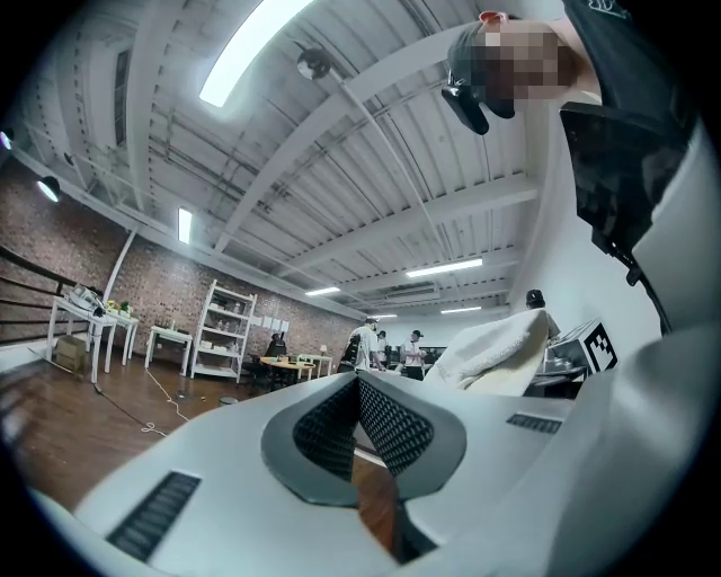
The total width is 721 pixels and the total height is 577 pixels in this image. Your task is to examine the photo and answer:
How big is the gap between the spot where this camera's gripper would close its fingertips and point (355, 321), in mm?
7314

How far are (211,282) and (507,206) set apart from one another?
593.3 centimetres

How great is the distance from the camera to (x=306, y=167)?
5.742 feet

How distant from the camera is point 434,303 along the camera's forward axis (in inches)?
218.69

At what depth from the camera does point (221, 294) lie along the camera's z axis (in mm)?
3309

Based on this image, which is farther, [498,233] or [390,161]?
[498,233]

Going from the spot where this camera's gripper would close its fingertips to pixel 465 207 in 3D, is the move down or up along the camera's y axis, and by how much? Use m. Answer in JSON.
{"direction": "up", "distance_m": 0.975}

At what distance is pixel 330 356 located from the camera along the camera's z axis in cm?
593.1

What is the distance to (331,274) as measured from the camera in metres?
4.766

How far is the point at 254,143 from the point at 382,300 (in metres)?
4.904

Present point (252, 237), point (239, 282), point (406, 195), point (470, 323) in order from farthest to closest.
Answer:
1. point (470, 323)
2. point (239, 282)
3. point (252, 237)
4. point (406, 195)

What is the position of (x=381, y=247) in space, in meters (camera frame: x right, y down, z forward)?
(0.458, -0.756, 3.267)

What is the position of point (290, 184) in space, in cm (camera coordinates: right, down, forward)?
(-90.7, -136.2, 199.2)

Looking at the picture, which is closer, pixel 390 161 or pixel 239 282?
pixel 390 161

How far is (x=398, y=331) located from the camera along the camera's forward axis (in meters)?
6.208

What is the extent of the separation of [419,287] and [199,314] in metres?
5.556

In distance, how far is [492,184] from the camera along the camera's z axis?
1.538 metres

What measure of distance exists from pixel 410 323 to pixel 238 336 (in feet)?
17.673

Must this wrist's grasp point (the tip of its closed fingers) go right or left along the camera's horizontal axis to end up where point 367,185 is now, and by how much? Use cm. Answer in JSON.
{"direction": "right", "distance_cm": 11.6}

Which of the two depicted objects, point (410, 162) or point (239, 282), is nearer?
point (410, 162)

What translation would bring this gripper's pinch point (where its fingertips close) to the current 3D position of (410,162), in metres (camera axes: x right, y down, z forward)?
(0.583, -1.436, 1.511)

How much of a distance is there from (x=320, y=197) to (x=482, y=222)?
249.8cm

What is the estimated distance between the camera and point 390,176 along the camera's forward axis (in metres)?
1.807

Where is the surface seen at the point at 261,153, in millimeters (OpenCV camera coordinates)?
(-1125, -1551, 1538)

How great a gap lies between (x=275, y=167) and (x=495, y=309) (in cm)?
649.5

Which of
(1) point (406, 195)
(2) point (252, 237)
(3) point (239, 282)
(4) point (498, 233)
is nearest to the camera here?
(1) point (406, 195)

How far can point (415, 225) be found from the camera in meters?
2.195
